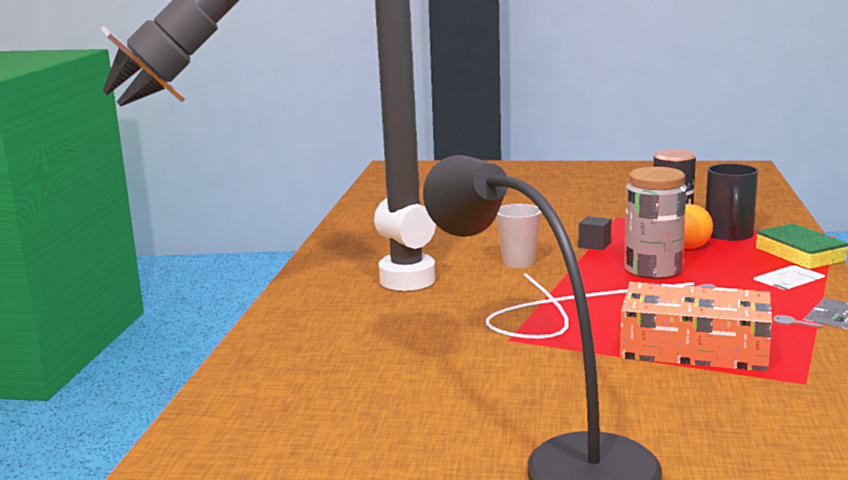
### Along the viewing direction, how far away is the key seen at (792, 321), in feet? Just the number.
4.1

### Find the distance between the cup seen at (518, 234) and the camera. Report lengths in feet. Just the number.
4.7

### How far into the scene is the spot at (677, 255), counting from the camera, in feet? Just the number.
4.6

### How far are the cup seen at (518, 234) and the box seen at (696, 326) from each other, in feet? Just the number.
1.3

